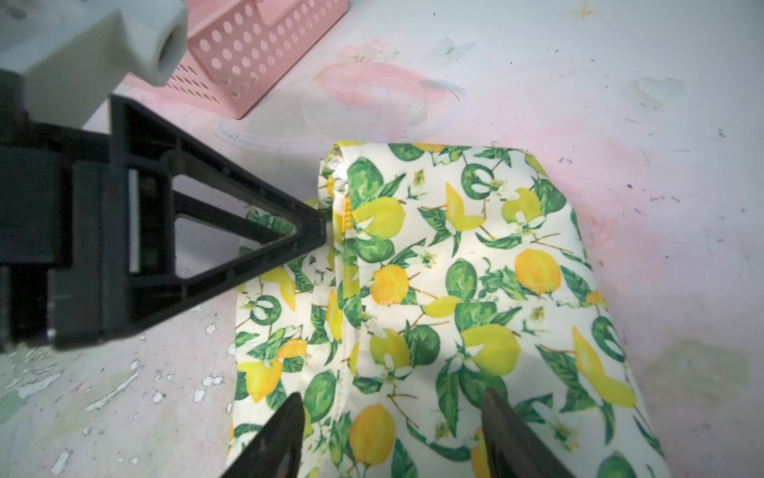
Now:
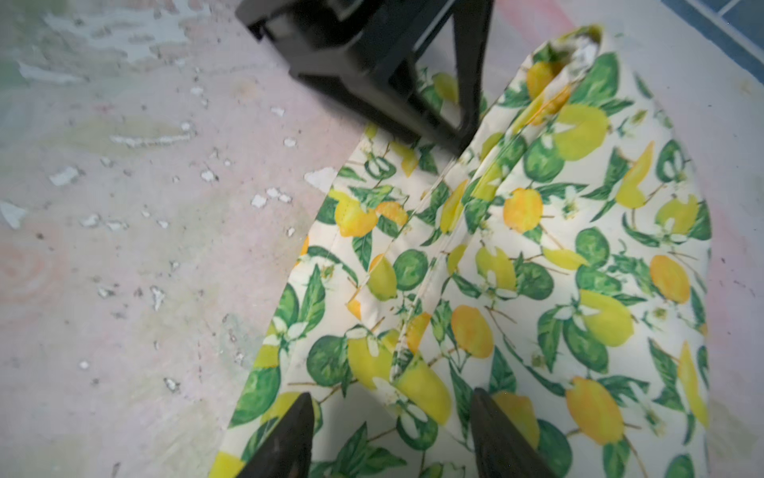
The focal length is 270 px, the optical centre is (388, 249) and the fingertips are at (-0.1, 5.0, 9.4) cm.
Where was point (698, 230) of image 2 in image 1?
[549, 205]
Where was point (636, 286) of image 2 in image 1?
[508, 299]
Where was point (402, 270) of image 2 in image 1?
[314, 400]
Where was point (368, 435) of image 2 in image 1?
out of view
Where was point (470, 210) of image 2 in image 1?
[349, 309]
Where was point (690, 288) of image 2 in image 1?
[560, 268]
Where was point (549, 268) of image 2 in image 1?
[432, 324]
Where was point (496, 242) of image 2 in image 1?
[382, 324]
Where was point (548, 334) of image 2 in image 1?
[447, 394]
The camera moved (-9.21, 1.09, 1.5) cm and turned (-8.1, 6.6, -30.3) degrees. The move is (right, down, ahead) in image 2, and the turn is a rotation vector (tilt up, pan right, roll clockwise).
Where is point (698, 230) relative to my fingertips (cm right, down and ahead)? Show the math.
Match in image 1: (549, 205)
Lens distortion: small
Without the rotation = (549, 205) rotated by (8.1, -6.6, 30.3) degrees = (522, 247)
Parallax in x = 522 - 698 = -176 px
Pixels from centre = 522 - 388 = 134 px
Depth = (focal length · move right - pixels from centre · move ahead) / parallax = (270 · (-9.21) - 134 · 1.5) / (-176) = (-2486.7 - 201) / (-176) = -2687.7 / (-176) = 15.3 cm
Right of the camera = (x - centre x) · depth / focal length = (698 - 388) · 15.3 / 270 = 17.6 cm
Down from the camera = (y - centre y) · depth / focal length = (230 - 249) · 15.3 / 270 = -1.1 cm
Offset = (right, down, depth) - fingertips = (17.6, -1.1, 15.3) - (-0.1, 5.0, 9.4) = (17.7, -6.1, 5.9) cm
Between the fingers? no
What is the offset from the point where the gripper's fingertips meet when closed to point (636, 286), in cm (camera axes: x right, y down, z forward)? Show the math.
Match in image 1: (508, 299)
Lens distortion: small
Without the rotation = (508, 299) rotated by (8.1, -6.6, 30.3) degrees = (442, 303)
Parallax in x = 442 - 636 = -194 px
Pixels from centre = 442 - 388 = 54 px
Depth = (focal length · move right - pixels from centre · move ahead) / parallax = (270 · (-9.21) - 54 · 1.5) / (-194) = (-2486.7 - 81) / (-194) = -2567.7 / (-194) = 13.2 cm
Right of the camera = (x - centre x) · depth / focal length = (636 - 388) · 13.2 / 270 = 12.1 cm
Down from the camera = (y - centre y) · depth / focal length = (286 - 249) · 13.2 / 270 = 1.8 cm
Offset = (right, down, depth) - fingertips = (12.1, 1.8, 13.2) - (-0.1, 5.0, 9.4) = (12.2, -3.2, 3.8) cm
Between the fingers? no
